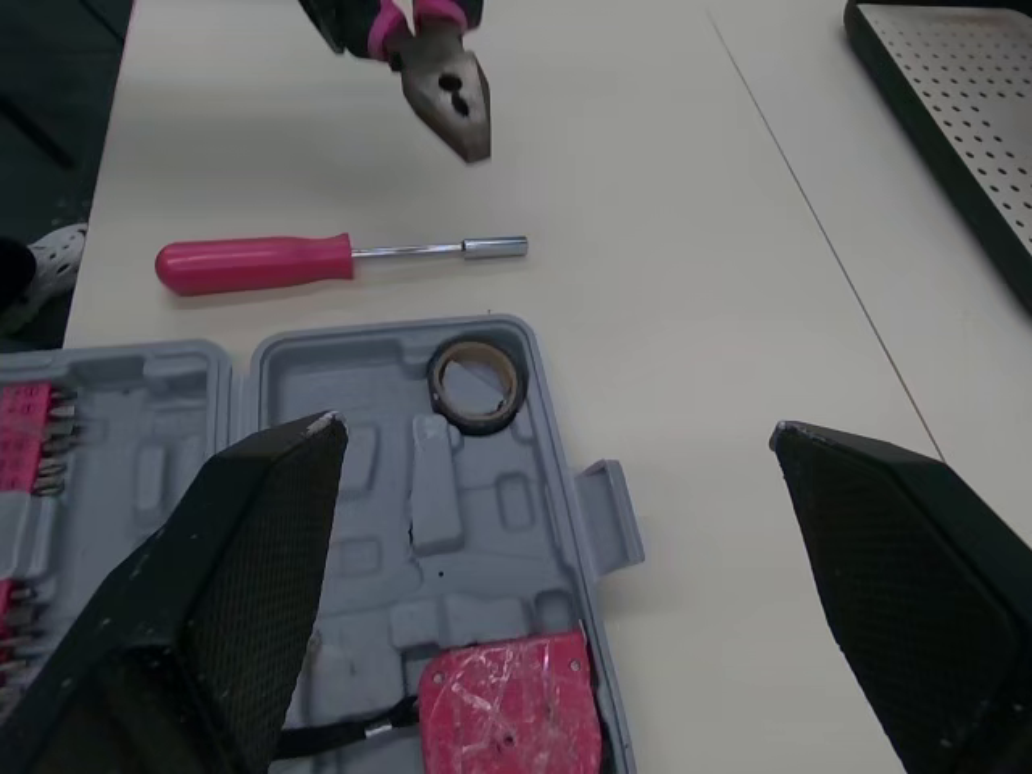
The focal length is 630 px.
**Question:** Putting the pink-handled screwdriver @ (270, 262) and the dark tape roll @ (471, 347) in a lunchbox without changing their sideways order in the image, on which side does the dark tape roll @ (471, 347) end up: left or right?
**Answer:** Right

**Question:** Would the centre of the photo get closer to the pink-handled screwdriver @ (270, 262) if the pink-handled screwdriver @ (270, 262) were nudged slightly leftward?
**Answer:** No

